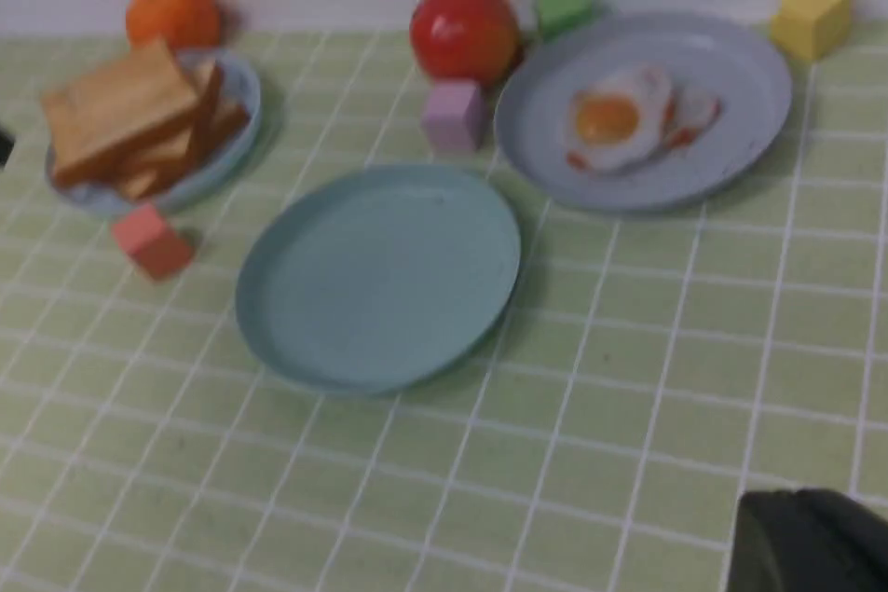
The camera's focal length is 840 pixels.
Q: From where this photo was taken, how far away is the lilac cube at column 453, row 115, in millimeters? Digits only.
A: 565
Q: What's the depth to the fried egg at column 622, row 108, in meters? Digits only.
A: 0.549
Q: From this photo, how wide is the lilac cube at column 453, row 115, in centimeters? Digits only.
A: 4.3
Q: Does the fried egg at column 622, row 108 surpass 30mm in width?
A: Yes.
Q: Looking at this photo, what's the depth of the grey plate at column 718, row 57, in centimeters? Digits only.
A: 56.6
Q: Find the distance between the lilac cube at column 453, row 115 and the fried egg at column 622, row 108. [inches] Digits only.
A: 4.4
